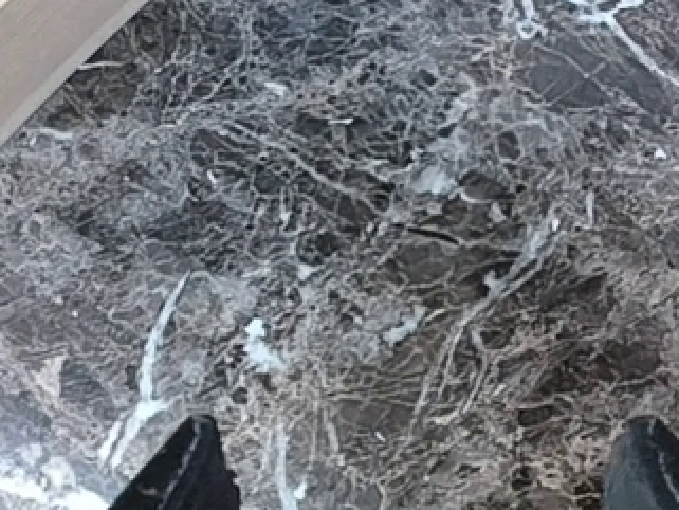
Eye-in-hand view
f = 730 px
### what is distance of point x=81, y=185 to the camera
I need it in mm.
265 millimetres

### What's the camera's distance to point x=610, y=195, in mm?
225 millimetres

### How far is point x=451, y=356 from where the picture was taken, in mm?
221 millimetres

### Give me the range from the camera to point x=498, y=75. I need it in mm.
245 millimetres

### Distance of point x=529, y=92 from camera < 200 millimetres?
no

